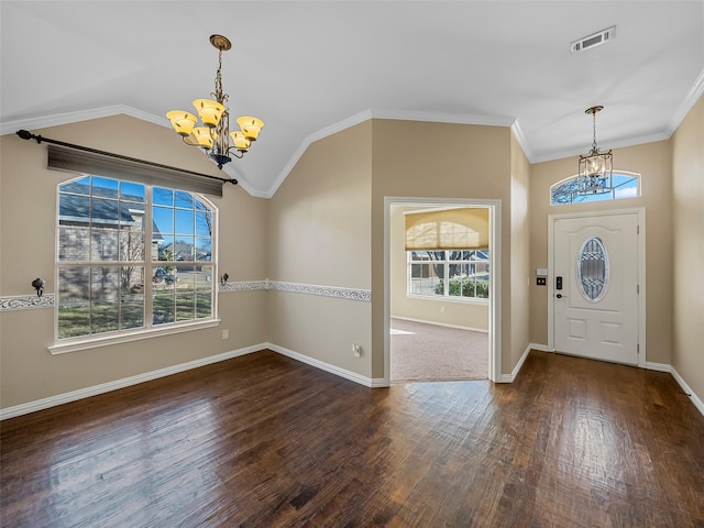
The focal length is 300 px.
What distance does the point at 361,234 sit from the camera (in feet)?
11.3

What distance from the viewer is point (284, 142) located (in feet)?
13.1

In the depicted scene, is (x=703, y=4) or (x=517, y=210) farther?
(x=517, y=210)

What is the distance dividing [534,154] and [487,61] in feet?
8.60

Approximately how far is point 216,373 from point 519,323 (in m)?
4.02

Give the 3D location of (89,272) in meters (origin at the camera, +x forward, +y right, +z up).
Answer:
(3.20, -2.82, -0.09)

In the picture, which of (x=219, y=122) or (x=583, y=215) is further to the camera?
(x=583, y=215)

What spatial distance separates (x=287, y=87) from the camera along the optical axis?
2.94 m

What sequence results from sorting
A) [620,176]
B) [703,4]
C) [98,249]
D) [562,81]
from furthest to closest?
[620,176], [98,249], [562,81], [703,4]

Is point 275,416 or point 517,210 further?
point 517,210

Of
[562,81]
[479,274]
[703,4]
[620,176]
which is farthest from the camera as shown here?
[479,274]

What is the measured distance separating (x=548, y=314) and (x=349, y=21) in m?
4.67

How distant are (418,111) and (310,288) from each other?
253 centimetres

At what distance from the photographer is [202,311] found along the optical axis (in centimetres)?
412

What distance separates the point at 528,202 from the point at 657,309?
212 cm

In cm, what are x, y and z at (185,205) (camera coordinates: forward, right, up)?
(394, -221, 78)

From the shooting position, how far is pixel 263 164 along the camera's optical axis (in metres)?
4.20

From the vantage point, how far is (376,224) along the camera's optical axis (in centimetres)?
336

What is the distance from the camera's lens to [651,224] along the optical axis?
3.91 m

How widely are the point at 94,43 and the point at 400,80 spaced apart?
249 centimetres

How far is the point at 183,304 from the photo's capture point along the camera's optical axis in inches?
155

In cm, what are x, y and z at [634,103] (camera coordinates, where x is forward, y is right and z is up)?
(311, 295, 168)

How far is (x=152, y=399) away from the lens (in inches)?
121
